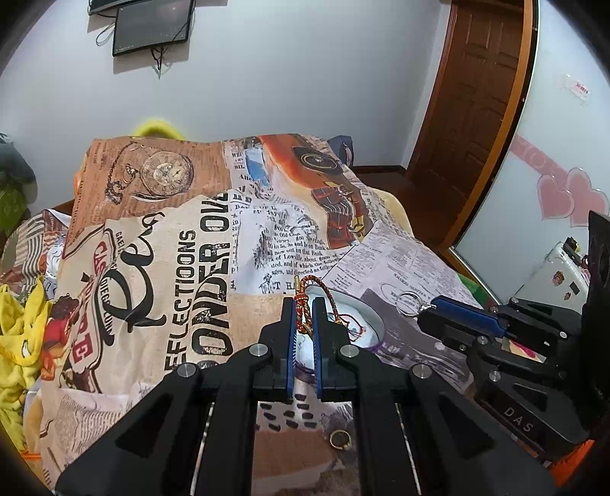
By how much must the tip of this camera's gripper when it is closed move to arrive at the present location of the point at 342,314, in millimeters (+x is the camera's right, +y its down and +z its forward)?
(38, 37, 106)

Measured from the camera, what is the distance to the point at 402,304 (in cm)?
27.8

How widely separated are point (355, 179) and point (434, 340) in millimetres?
483

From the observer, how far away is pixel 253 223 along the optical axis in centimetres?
31.7

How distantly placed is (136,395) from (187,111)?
1324mm

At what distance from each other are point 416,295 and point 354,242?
0.131 m

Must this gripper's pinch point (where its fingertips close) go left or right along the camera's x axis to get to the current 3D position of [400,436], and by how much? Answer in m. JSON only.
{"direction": "right", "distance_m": 0.024}

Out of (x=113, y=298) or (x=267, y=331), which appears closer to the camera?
(x=267, y=331)

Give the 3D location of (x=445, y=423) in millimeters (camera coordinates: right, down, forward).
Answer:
(38, 49, 42)

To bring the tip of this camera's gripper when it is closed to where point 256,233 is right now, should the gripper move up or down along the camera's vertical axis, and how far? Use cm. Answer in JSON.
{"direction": "up", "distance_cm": 5.1}

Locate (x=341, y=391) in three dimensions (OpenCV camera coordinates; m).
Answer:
(0.012, 0.048, 0.066)

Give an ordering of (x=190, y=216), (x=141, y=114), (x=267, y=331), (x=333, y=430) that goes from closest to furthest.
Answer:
1. (x=267, y=331)
2. (x=333, y=430)
3. (x=190, y=216)
4. (x=141, y=114)

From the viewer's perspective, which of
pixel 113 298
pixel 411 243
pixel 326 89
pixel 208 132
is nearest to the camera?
pixel 113 298

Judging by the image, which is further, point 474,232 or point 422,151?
point 422,151

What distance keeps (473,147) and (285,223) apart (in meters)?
1.810

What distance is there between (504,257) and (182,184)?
4.487ft

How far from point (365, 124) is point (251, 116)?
35.41 inches

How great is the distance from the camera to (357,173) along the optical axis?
1.943 m

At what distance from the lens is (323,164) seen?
0.658 meters

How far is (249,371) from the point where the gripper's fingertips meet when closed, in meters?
0.065

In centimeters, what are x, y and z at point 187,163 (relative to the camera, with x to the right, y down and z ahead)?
(-27.4, -19.1, 47.1)

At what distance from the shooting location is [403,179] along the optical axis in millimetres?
2077

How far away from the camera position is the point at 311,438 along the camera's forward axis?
0.484ft

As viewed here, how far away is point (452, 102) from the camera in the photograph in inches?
54.12

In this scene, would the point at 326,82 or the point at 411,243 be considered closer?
the point at 411,243

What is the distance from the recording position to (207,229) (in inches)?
11.81

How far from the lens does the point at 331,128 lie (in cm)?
151.2
